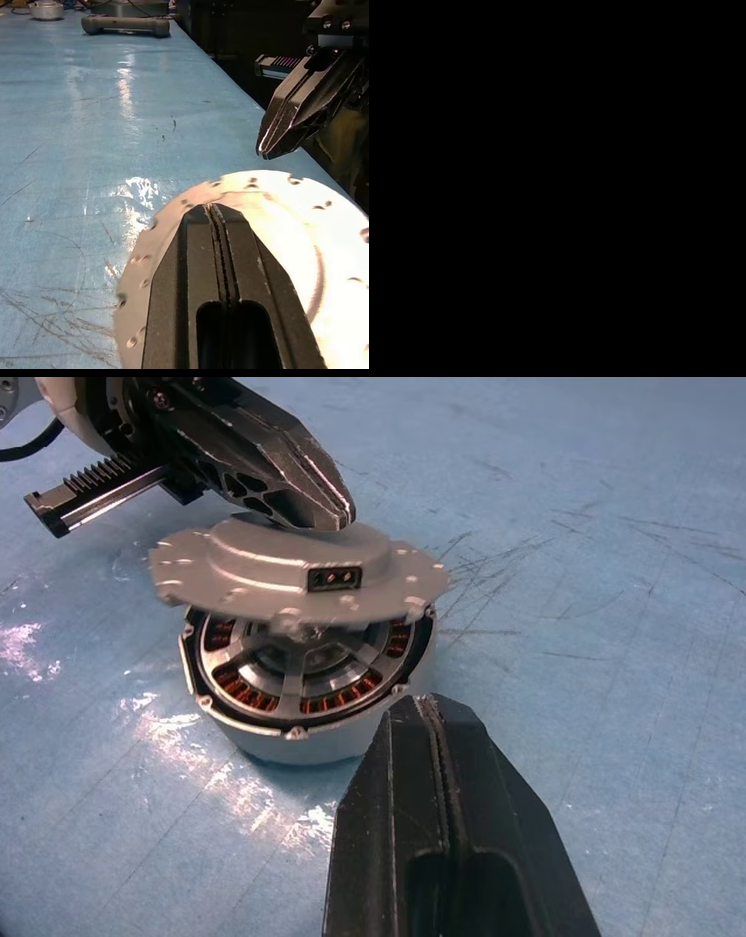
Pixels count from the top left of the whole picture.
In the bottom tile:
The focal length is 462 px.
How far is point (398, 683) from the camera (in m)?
0.141
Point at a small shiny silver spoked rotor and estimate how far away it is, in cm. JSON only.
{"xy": [305, 683], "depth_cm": 15.5}
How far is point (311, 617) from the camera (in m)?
0.120
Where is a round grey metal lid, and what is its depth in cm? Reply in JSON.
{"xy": [297, 569], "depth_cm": 12.6}
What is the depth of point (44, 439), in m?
0.254
